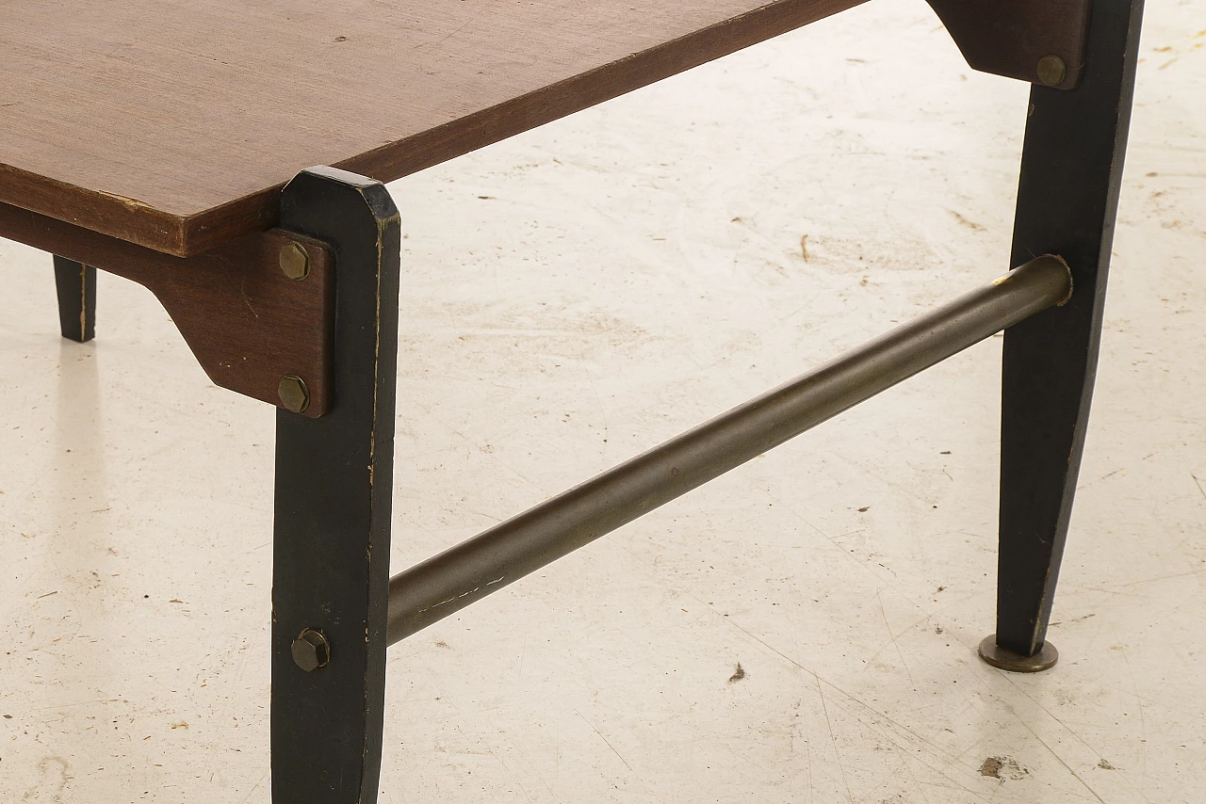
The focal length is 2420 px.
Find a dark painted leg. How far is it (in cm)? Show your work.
Location: (76, 299)
Edge pixels: (69, 259), (82, 343)
Size in pixels = √((82 − 69)² + (343 − 259)²) = 85 px
Physical size ≈ 7.1 cm
Depth = focal length × physical size ÷ size in pixels = 2420 × 7.1 ÷ 85 = 202.1 cm
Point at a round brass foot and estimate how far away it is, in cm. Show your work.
Location: (1018, 658)
Edge pixels: (980, 652), (1055, 662)
Size in pixels = √((1055 − 980)² + (662 − 652)²) = 76 px
Physical size ≈ 5.3 cm
Depth = focal length × physical size ÷ size in pixels = 2420 × 5.3 ÷ 76 = 168.8 cm
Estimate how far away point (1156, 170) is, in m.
2.58
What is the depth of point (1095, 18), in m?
1.50
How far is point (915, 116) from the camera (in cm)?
273.8
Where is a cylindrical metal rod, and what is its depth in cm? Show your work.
Location: (710, 450)
Edge pixels: (392, 614), (1067, 271)
Size in pixels = √((1067 − 392)² + (614 − 271)²) = 757 px
Physical size ≈ 45.2 cm
Depth = focal length × physical size ÷ size in pixels = 2420 × 45.2 ÷ 757 = 144.5 cm
